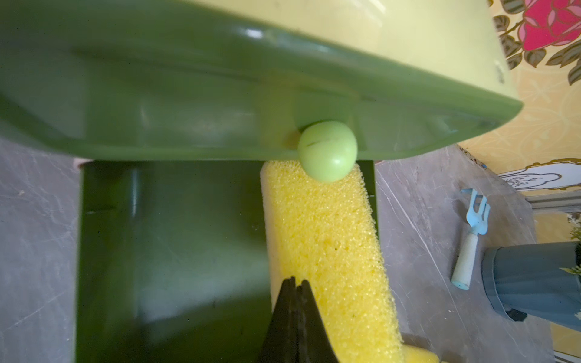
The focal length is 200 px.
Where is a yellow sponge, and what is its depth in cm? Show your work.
Position in the image: (321, 238)
Edges: (270, 274), (381, 253)
Apparent size = sqrt((381 - 270)^2 + (274 - 253)^2) = 113 px
Actual size: about 6.0 cm
Depth = focal length * actual size / apparent size = 200 * 6.0 / 113 = 10.6 cm
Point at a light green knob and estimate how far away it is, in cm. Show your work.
Position in the image: (327, 142)
Edges: (322, 122), (334, 181)
Apparent size = sqrt((334 - 322)^2 + (181 - 122)^2) = 60 px
Actual size: about 2.1 cm
Depth = focal length * actual size / apparent size = 200 * 2.1 / 60 = 7.0 cm
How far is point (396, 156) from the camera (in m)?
0.12
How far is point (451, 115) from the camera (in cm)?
8.3
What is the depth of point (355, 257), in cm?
10.2
